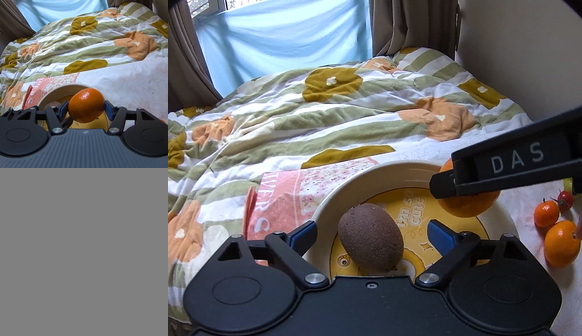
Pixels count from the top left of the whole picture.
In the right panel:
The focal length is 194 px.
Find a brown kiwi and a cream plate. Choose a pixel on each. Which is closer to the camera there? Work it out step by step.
Brown kiwi: pixel (371, 239), depth ≈ 14.1 cm
Cream plate: pixel (364, 178), depth ≈ 19.5 cm
Depths: 14.1 < 19.5
Answer: brown kiwi
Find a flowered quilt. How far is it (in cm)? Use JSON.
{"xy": [349, 111], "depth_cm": 63.8}
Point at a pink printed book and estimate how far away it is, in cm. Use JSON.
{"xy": [292, 194], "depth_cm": 22.4}
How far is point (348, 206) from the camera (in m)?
0.19
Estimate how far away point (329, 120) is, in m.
0.62
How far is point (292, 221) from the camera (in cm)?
20.0
